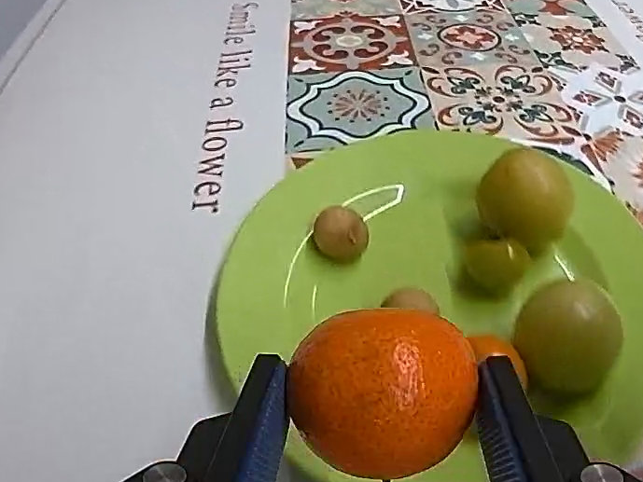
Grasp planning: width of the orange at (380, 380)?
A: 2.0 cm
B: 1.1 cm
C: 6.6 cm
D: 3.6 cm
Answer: D
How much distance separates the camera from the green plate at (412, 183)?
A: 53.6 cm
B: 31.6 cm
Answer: B
